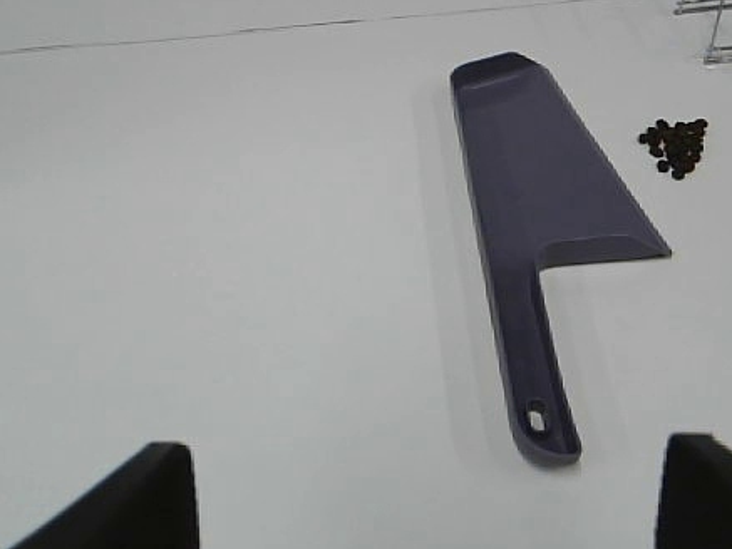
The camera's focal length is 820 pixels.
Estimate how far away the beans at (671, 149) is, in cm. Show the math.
Actual size ≈ 3.6 cm
Endpoints: (649, 149), (702, 149)
Size in the image = 702 - 649 = 53 px
Depth = focal length × actual size / size in the image = 820 × 3.6 / 53 = 55.7 cm
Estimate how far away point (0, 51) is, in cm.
66.1
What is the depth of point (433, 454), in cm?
41.2
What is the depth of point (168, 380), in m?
0.445
